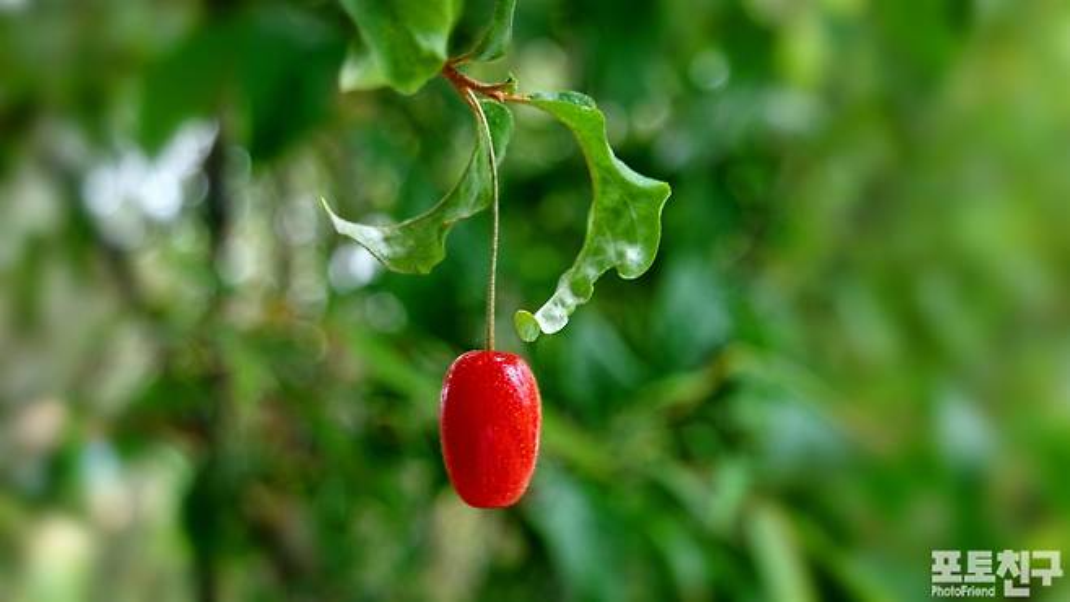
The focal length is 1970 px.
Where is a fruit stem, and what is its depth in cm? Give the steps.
Location: (495, 212)
Endpoints: (469, 88), (491, 348)
Span in pixels = √((491 − 469)² + (348 − 88)²) = 261 px
Physical span ≈ 2.7 cm
Depth = focal length × physical span ÷ span in pixels = 1970 × 2.7 ÷ 261 = 20.4 cm
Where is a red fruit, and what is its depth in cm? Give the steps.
Location: (490, 427)
Endpoints: (490, 352), (490, 506)
Span in pixels = 506 − 352 = 154 px
Physical span ≈ 1.6 cm
Depth = focal length × physical span ÷ span in pixels = 1970 × 1.6 ÷ 154 = 20.5 cm
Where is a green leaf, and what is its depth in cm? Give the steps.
Location: (605, 220)
Endpoints: (563, 327), (595, 106)
Span in pixels = √((595 − 563)² + (327 − 106)²) = 223 px
Physical span ≈ 2.2 cm
Depth = focal length × physical span ÷ span in pixels = 1970 × 2.2 ÷ 223 = 19.4 cm
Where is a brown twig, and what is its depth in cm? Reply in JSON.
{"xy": [480, 85], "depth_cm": 19.4}
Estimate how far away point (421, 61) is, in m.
0.19
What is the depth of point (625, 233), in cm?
19.7
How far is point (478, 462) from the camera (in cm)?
20.1
